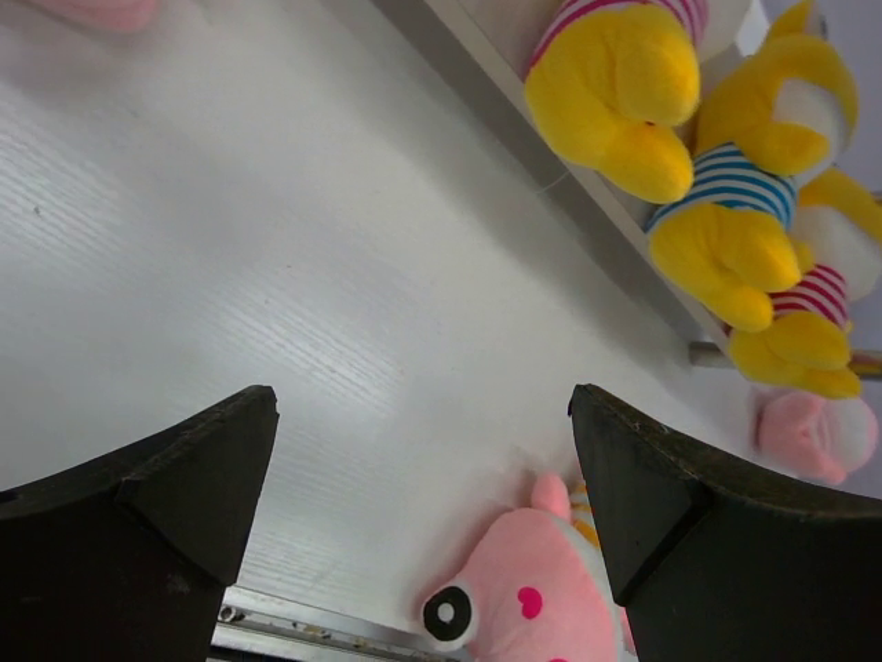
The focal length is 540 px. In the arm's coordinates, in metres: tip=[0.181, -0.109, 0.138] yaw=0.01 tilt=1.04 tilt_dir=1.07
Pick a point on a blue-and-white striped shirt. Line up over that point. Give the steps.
Blue-and-white striped shirt: at (731, 182)
Spot straight below the gripper: (251, 366)
Gap right in the image: about 0.232 m
Gap up in the image: about 0.098 m
Image right, in the arm's axes = (cos(yaw), sin(yaw)) = (cos(0.01), sin(0.01)) = (1.000, 0.010)
Image up, in the arm's axes = (-sin(yaw), cos(yaw)) = (-0.010, 1.000)
Move = gap right * image right + gap up * image up = 0.232 * (1.000, 0.010) + 0.098 * (-0.010, 1.000) = (0.231, 0.100) m
Goal = tip + move = (0.181, -0.109) + (0.231, 0.100) = (0.412, -0.009) m
Distance to move = sqrt(0.231^2 + 0.100^2) = 0.252 m
Lined up already (within 0.02 m)? 0.252 >= 0.02, so no
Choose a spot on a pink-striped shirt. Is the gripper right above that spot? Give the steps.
Pink-striped shirt: at (822, 290)
Spot straight below the gripper: (251, 366)
Gap right in the image: about 0.367 m
Gap up in the image: about 0.039 m
Image right, in the arm's axes = (cos(yaw), sin(yaw)) = (cos(0.01), sin(0.01)) = (1.000, 0.010)
Image up, in the arm's axes = (-sin(yaw), cos(yaw)) = (-0.010, 1.000)
Move = gap right * image right + gap up * image up = 0.367 * (1.000, 0.010) + 0.039 * (-0.010, 1.000) = (0.367, 0.043) m
Goal = tip + move = (0.181, -0.109) + (0.367, 0.043) = (0.548, -0.066) m
Distance to move = sqrt(0.367^2 + 0.043^2) = 0.370 m
Lined up (within 0.02 m)? 0.370 >= 0.02, so no
